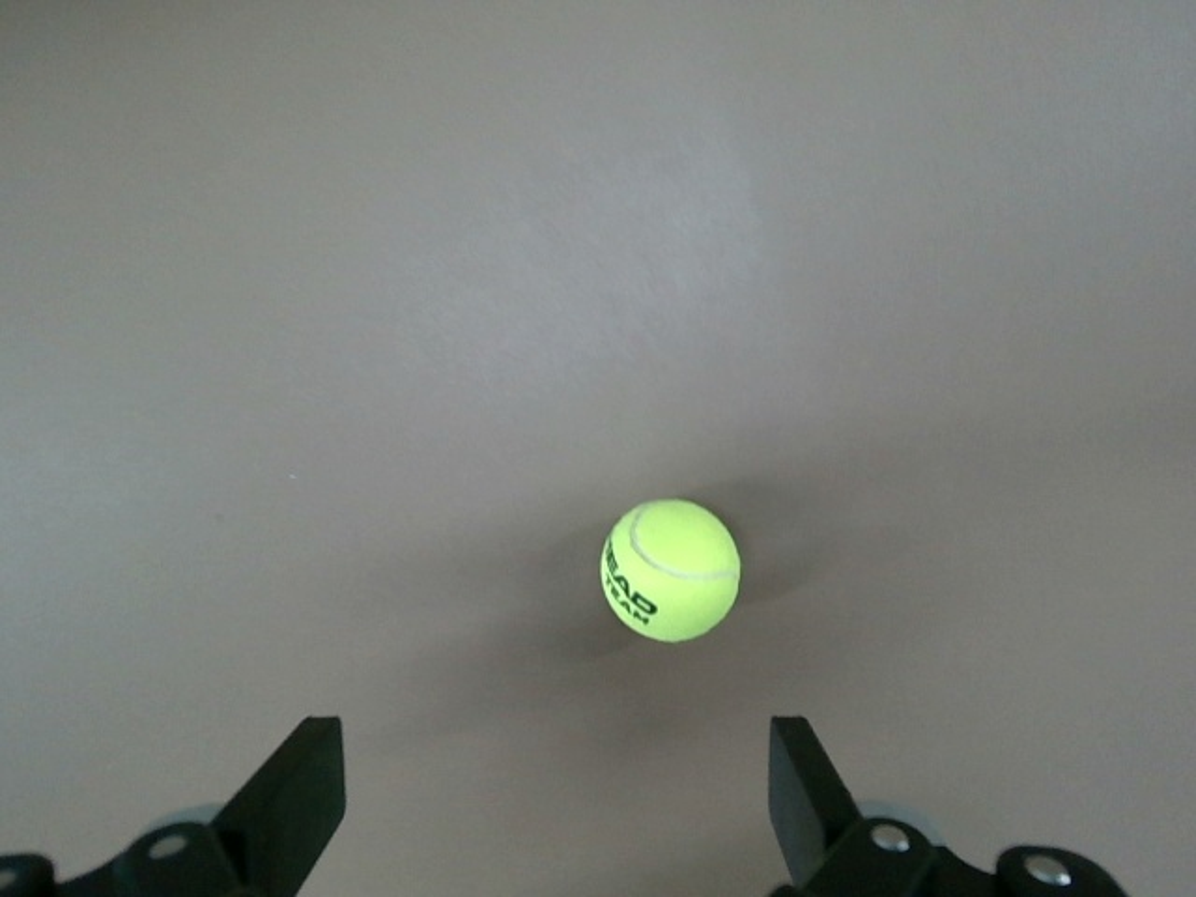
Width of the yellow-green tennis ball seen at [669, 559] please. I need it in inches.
2.4
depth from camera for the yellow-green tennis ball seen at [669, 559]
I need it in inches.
12.6
